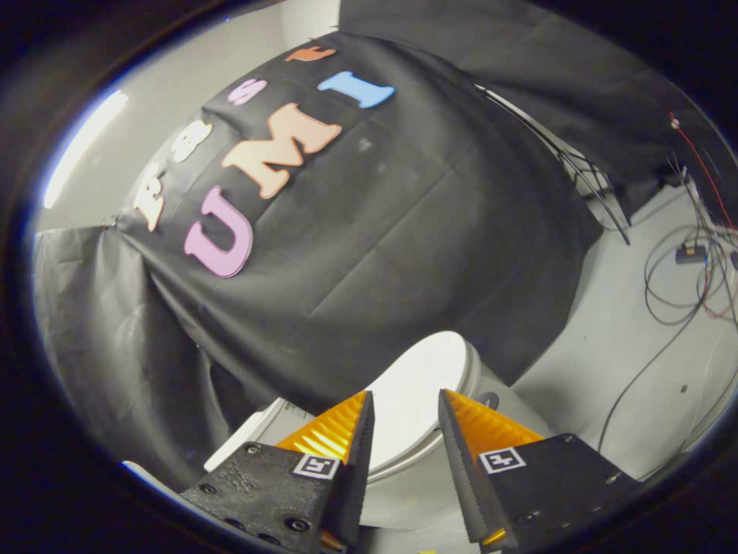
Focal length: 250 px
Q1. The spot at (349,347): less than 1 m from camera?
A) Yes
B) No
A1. A

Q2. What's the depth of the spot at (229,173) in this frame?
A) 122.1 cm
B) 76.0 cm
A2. B

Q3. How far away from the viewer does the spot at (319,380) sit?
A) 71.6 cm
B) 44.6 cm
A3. A

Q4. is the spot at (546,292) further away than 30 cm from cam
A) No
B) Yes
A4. B

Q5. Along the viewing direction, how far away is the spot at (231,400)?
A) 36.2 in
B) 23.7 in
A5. B

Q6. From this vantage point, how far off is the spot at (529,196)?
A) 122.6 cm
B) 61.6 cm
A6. B

